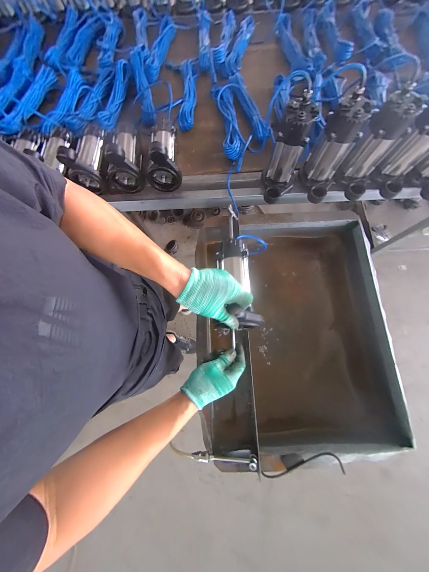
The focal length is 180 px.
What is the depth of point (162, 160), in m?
0.594
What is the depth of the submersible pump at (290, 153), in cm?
57.6
